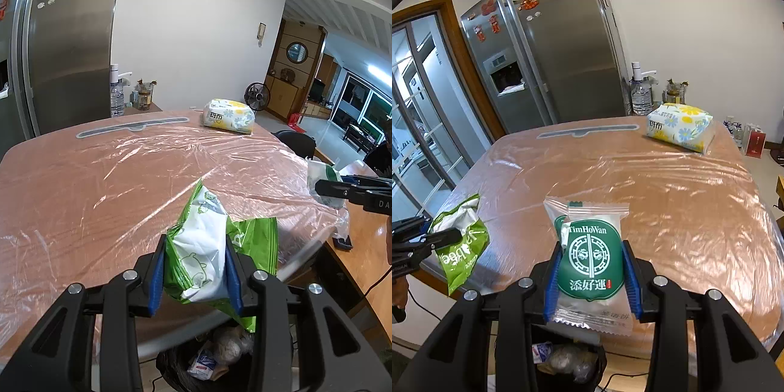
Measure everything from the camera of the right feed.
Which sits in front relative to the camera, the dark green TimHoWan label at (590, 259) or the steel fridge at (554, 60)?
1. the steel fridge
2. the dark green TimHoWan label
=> 2
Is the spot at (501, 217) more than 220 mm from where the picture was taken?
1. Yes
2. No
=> 1
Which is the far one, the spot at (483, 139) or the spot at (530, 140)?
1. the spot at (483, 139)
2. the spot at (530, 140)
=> 1
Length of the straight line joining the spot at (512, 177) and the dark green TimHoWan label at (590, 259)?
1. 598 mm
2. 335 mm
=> 2
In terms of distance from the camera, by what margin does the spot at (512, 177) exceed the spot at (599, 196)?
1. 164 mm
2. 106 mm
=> 2
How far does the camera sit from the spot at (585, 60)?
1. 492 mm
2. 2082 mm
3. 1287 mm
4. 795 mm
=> 4
